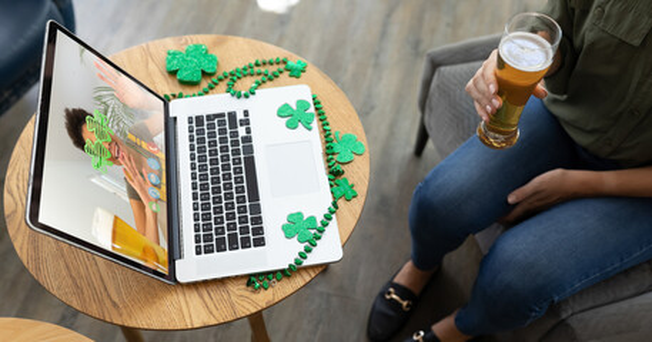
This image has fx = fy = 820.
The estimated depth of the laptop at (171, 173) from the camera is 50.0 in.
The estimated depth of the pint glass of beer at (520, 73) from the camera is 44.3 in.
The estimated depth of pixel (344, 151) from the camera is 51.4 in.
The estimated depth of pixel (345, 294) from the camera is 64.1 in.
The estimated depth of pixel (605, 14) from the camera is 47.2 in.
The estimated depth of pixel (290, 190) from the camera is 49.6 in.
